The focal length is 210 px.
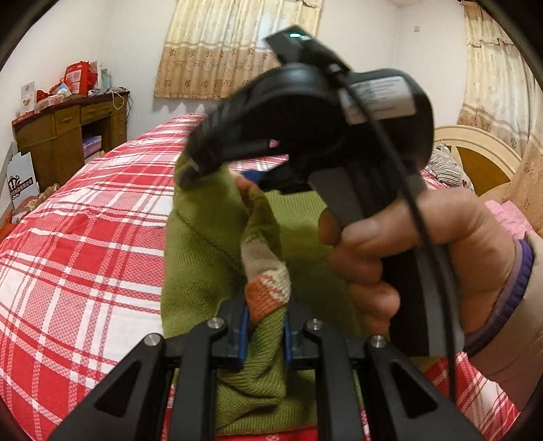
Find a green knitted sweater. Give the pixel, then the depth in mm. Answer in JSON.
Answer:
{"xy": [200, 237], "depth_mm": 154}

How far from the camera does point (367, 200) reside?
10.0 centimetres

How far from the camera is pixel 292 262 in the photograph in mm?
173

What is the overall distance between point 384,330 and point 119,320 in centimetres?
16.0

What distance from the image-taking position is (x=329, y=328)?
76 mm

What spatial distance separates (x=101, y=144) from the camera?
1.316 metres

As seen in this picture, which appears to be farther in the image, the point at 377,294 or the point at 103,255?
the point at 103,255

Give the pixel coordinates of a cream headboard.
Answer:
(475, 153)

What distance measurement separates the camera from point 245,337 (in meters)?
0.080

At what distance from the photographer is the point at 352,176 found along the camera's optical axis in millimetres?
104

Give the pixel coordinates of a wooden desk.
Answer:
(68,136)

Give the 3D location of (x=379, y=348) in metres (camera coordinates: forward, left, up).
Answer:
(0.061, -0.044, -0.045)

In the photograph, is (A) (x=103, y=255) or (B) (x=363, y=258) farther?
(A) (x=103, y=255)

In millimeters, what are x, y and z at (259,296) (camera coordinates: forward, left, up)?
(99, 3, -32)

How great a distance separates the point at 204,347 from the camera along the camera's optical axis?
6.5 centimetres

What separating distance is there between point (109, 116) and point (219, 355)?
2131 millimetres

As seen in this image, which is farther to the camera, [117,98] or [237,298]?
[117,98]

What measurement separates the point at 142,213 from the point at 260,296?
0.176 m

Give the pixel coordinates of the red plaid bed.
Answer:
[85,244]

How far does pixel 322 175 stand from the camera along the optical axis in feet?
0.368

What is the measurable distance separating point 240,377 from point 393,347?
0.220ft
